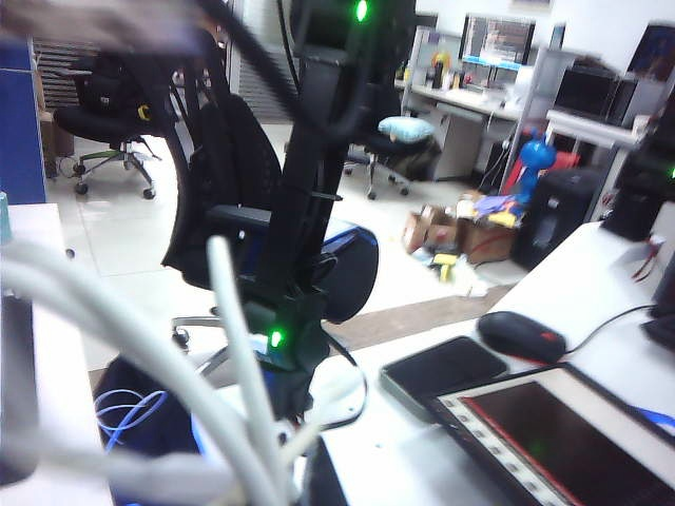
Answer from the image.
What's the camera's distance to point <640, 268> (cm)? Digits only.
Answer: 68.3
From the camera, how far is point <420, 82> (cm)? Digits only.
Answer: 375.4
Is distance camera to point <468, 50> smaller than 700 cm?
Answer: yep
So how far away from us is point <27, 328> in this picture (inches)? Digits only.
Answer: 20.8
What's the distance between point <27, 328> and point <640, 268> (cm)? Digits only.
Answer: 78.6
